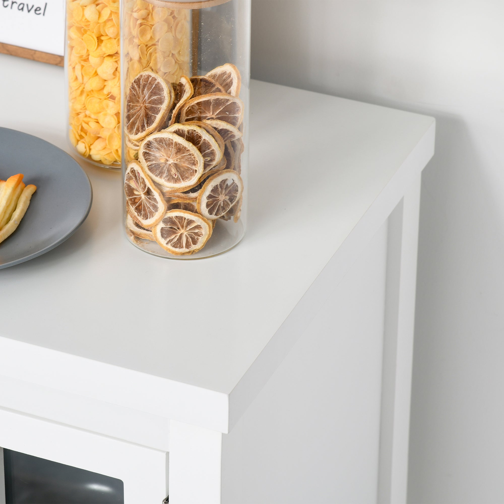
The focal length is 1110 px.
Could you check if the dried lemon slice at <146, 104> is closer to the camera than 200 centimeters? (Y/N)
Y

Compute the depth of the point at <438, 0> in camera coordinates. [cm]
102.5 centimeters

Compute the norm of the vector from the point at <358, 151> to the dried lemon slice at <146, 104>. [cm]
24.9 centimeters

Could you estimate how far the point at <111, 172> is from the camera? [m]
0.925 meters

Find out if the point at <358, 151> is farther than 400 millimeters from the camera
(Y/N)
Y

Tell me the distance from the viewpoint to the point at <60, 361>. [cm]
72.0 centimeters

